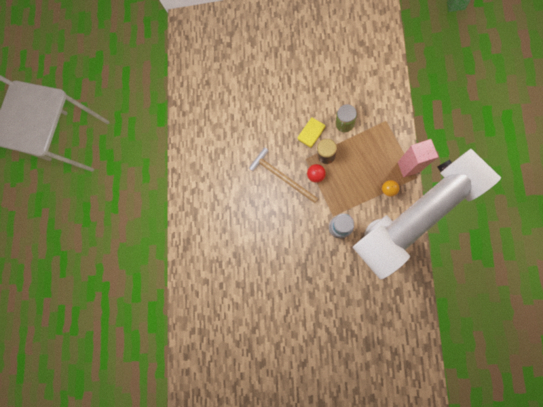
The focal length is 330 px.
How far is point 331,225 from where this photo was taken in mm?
1225

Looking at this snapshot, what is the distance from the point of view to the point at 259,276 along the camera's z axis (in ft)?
4.403

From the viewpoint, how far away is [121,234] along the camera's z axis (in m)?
2.367

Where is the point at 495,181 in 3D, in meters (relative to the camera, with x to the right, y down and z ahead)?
(0.594, -0.058, 0.877)

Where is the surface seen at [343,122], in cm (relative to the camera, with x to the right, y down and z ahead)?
(27.9, -31.3, 127.7)

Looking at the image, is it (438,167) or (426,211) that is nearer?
(426,211)

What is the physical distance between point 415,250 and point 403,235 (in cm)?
46.3

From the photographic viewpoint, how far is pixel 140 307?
226.5cm

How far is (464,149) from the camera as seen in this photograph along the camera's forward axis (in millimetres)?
2094

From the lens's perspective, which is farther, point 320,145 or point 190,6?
point 190,6

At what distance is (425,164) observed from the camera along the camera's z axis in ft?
3.823

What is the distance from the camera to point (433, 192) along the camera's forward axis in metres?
0.900

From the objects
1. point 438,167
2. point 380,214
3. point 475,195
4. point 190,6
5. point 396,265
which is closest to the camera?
point 396,265

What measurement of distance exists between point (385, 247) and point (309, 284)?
52.7 centimetres

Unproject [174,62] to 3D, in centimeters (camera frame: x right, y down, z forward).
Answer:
(-45.6, -65.9, 155.0)

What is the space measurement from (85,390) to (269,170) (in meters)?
2.062

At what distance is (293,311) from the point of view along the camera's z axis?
4.270 feet

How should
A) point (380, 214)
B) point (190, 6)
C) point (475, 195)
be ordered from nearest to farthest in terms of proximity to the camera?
point (475, 195) < point (380, 214) < point (190, 6)

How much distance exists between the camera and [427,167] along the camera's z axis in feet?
6.927

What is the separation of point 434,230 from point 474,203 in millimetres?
291

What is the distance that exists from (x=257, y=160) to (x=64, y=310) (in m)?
1.948

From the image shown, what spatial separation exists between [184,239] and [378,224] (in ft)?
2.592

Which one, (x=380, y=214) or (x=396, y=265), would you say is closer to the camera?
(x=396, y=265)
